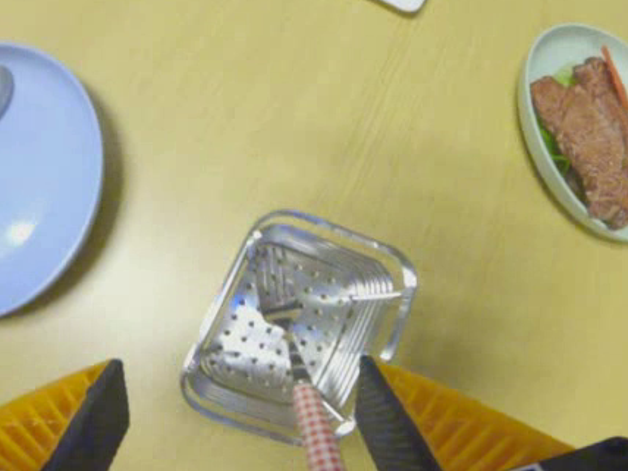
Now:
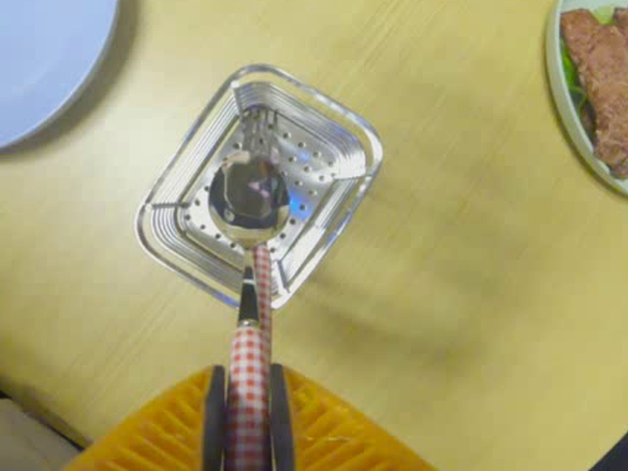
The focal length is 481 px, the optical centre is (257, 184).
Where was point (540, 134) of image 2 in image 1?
[534, 211]
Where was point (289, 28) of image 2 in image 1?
[278, 154]
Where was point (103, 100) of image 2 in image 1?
[101, 253]
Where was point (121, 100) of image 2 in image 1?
[121, 250]
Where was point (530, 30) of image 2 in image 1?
[502, 111]
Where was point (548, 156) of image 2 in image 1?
[545, 230]
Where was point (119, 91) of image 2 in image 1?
[117, 240]
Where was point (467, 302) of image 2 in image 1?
[503, 384]
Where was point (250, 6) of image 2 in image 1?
[233, 136]
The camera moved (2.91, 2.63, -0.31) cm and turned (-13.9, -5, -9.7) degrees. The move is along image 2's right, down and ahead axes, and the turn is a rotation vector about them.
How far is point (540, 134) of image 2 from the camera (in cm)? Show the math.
In image 1: (534, 211)
Lens distortion: too large to triangulate
Depth by eye ~ 29.8 cm
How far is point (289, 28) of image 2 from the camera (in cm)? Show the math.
In image 1: (278, 154)
Lens distortion: too large to triangulate
Depth by eye ~ 30.5 cm
